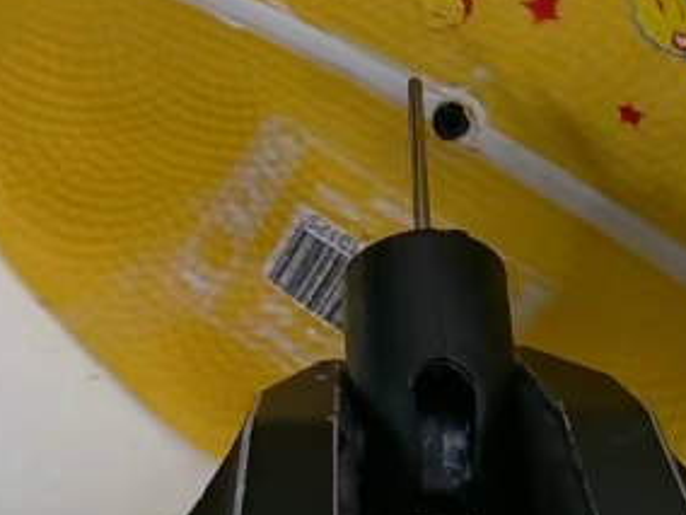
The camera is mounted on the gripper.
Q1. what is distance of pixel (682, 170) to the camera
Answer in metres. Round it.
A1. roughly 0.13 m

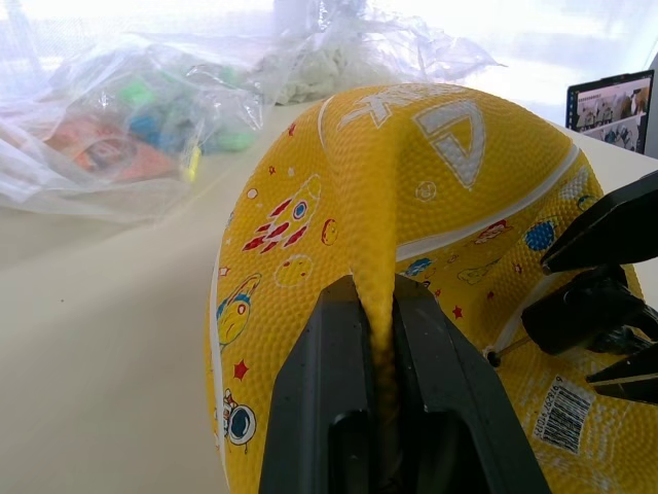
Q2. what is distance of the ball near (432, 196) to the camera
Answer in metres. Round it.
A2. roughly 0.10 m

